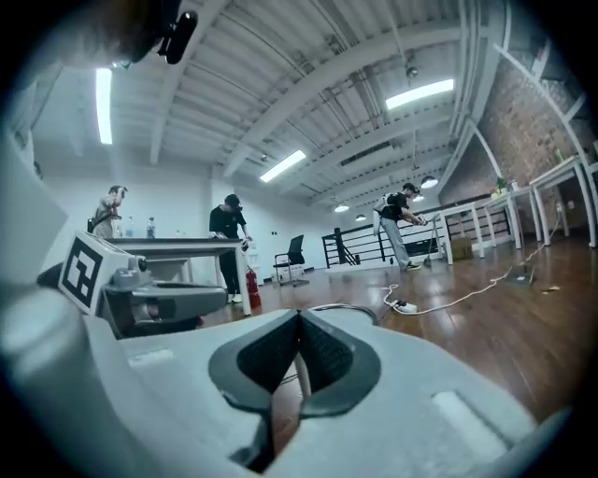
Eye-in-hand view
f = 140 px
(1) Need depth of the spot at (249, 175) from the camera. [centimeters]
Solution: I'd estimate 373.2 centimeters.
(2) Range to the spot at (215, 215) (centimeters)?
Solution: Approximately 182.3 centimeters.
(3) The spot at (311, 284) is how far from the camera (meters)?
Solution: Depth: 2.511 meters.
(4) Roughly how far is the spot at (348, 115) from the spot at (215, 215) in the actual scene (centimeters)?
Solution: Around 305.8 centimeters, point to point.
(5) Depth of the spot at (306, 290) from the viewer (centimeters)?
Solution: I'd estimate 202.9 centimeters.
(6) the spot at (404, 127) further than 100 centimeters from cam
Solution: yes
